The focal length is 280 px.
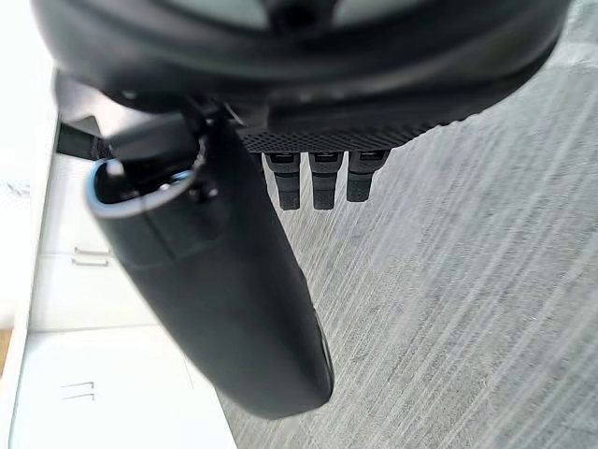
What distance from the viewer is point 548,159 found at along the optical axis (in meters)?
0.54

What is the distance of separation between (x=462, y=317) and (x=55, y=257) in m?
1.48

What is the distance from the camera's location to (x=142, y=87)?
0.05 m

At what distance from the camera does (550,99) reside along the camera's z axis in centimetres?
54.2

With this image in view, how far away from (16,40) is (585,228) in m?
2.05

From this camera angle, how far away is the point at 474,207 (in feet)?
2.05

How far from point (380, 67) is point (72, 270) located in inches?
61.78

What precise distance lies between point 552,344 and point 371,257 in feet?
1.38

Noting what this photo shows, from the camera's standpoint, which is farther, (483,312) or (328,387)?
(483,312)

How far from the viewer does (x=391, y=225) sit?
77.9 centimetres

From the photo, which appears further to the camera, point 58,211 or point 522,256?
point 58,211

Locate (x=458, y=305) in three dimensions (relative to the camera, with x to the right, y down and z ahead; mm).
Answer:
(344, 169, 625)

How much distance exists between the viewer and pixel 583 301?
0.47 metres

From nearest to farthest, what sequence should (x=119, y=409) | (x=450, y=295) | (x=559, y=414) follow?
(x=559, y=414), (x=450, y=295), (x=119, y=409)

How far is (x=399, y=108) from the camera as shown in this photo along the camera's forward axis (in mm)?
59

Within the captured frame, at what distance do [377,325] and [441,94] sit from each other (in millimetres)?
788

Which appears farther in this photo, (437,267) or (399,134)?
(437,267)

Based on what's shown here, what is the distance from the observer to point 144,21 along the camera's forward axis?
0.132 feet

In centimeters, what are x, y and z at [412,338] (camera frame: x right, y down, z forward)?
(26.8, 26.7, 69.3)

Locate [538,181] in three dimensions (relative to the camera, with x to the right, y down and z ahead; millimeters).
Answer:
(457, -93, 543)

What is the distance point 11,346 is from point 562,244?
1.76 meters

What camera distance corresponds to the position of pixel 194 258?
0.05 meters

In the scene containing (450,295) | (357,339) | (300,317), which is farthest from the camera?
(357,339)
